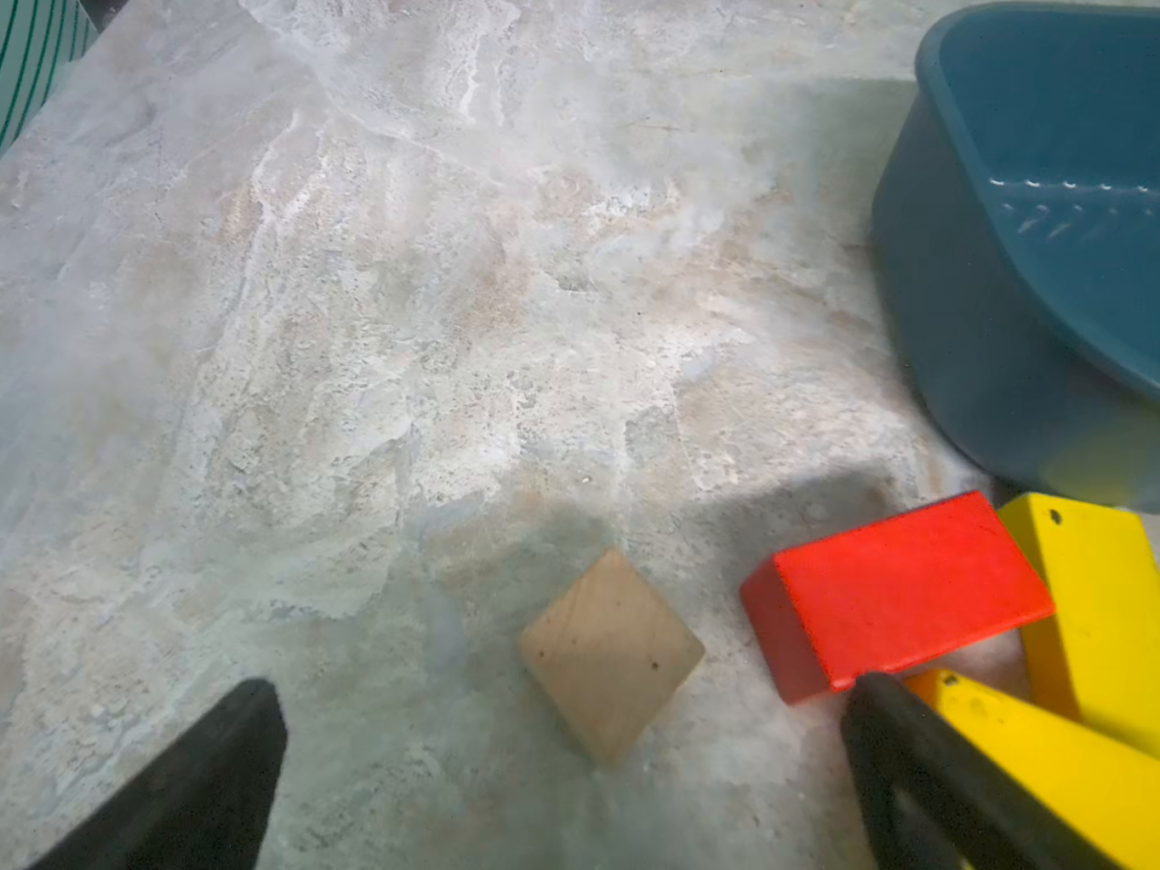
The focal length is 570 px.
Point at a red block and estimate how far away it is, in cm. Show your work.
Location: (883, 595)
Edge pixels: (758, 639), (1019, 550)
Apparent span = √((1019 − 758)² + (639 − 550)²) = 276 px
Physical span ≈ 6.1 cm
Distance = focal length × physical span / apparent span = 570 × 6.1 / 276 = 12.6 cm
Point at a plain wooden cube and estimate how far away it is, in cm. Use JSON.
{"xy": [611, 651], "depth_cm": 11.7}
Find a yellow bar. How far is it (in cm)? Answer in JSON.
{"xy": [1111, 666], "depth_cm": 13.1}
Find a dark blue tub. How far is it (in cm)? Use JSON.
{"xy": [1133, 201], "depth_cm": 23.0}
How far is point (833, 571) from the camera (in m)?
0.126
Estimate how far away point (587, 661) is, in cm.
11.6
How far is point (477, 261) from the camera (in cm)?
21.1
